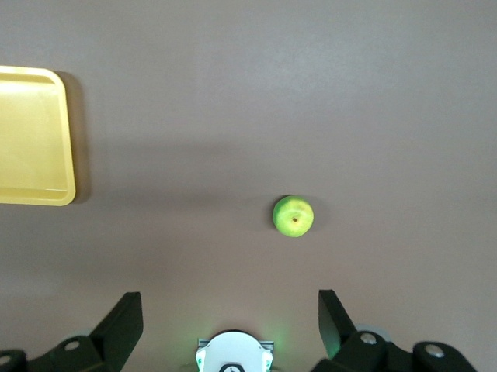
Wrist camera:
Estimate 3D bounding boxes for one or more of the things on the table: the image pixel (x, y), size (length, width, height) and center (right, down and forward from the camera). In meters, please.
1. green apple: [293, 215], [0.075, 0.072, 0.069], [0.087, 0.052, 0.606] m

